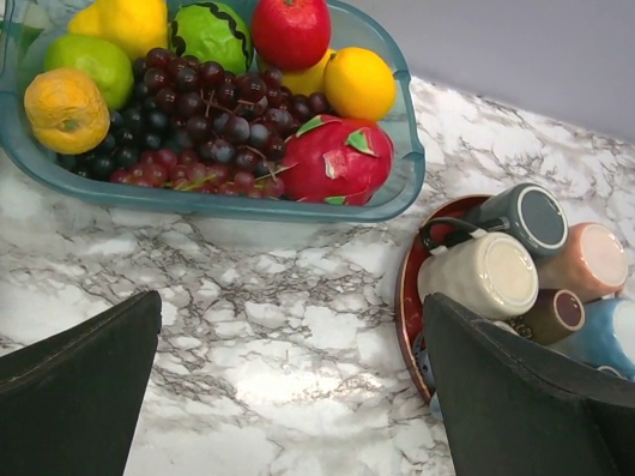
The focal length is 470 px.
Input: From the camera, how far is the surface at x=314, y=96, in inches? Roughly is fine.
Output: around 19 in
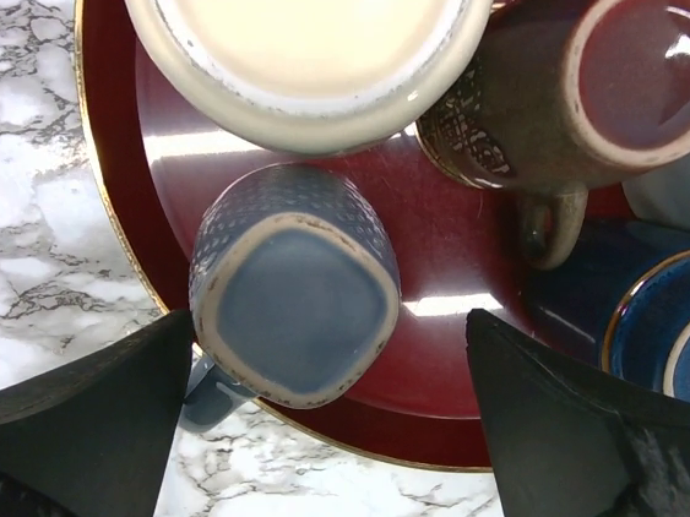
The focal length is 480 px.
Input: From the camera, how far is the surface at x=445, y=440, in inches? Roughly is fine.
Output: around 8 in
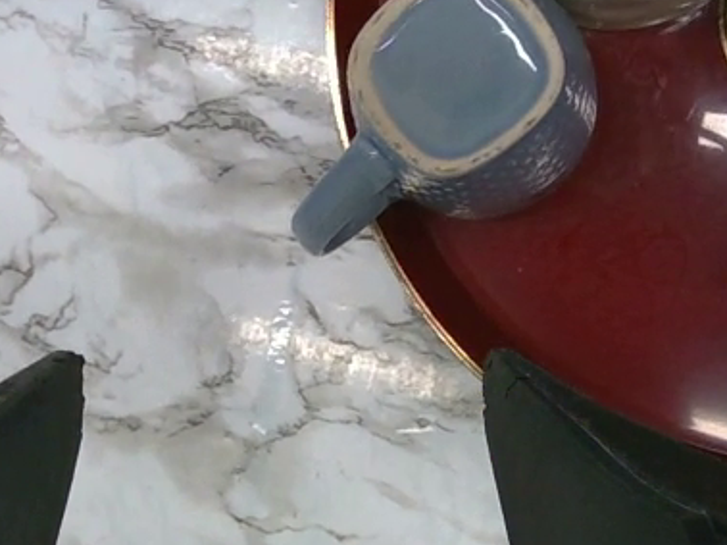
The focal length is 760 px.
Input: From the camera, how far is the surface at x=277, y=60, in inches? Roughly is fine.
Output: around 11 in
